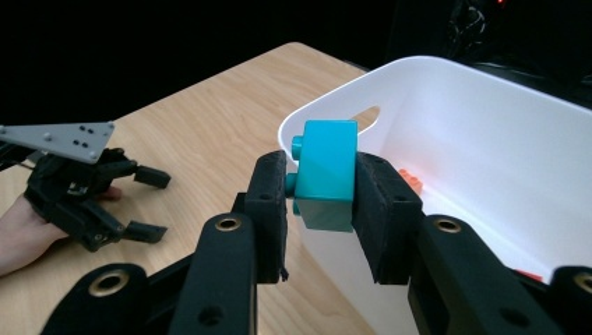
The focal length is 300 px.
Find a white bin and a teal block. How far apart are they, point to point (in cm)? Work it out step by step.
White bin: pixel (492, 140), depth ≈ 26.6 cm
Teal block: pixel (326, 148), depth ≈ 11.3 cm
Offset across the image ≈ 16.4 cm
Depth offset = 26.6 - 11.3 = 15.3 cm
Distance = √(offset across the image² + depth offset²) = √(16.4² + 15.3²) = 22.4 cm
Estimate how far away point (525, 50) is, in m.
1.469
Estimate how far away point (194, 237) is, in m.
0.340
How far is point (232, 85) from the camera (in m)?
0.559
